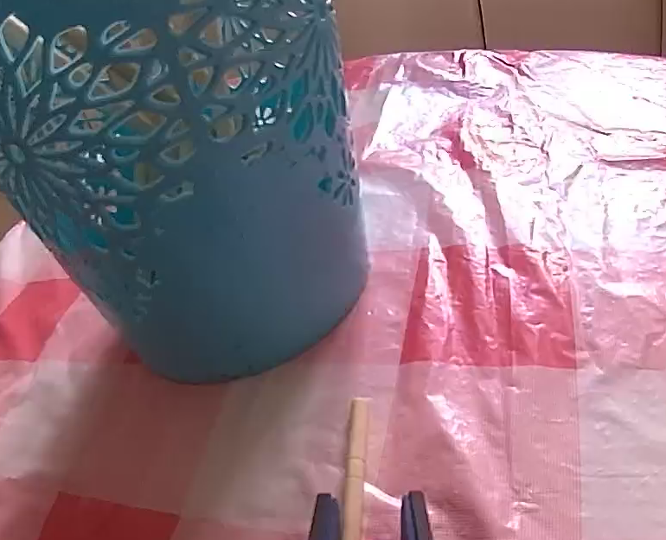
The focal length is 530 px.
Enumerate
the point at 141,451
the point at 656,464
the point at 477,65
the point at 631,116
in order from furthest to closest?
the point at 477,65, the point at 631,116, the point at 141,451, the point at 656,464

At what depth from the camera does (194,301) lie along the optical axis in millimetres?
148

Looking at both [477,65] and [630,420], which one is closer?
[630,420]

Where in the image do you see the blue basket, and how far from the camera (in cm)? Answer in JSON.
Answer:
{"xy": [165, 150], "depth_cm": 11.7}

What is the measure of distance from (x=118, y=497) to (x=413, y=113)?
241 millimetres

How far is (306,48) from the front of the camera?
128mm

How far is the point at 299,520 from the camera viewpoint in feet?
0.416

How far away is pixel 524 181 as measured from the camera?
218 mm

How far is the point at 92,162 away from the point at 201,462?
0.300 ft

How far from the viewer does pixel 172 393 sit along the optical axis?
175mm

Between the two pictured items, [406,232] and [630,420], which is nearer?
[630,420]

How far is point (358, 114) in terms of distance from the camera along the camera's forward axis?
1.007 ft

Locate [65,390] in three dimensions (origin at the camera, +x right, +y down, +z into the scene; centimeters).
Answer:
(-10.9, 4.3, 19.3)

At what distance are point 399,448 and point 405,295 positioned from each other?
6.0 cm

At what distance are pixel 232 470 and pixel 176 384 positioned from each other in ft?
0.149

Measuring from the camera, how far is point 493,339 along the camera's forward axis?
157mm

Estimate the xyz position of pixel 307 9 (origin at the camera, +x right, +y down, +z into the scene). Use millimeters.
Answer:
(-7, -67, 123)

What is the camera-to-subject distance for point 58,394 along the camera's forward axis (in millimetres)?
191
